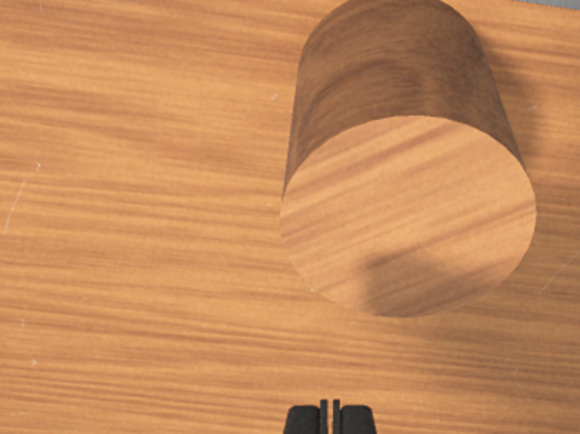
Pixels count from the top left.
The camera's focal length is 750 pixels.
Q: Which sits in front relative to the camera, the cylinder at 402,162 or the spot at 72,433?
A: cylinder at 402,162
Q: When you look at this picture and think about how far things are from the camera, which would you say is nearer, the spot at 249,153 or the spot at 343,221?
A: spot at 343,221
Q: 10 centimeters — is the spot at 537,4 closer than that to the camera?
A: No
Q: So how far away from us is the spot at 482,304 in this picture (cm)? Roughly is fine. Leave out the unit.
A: 28
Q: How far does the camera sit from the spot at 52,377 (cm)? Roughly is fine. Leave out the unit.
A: 32
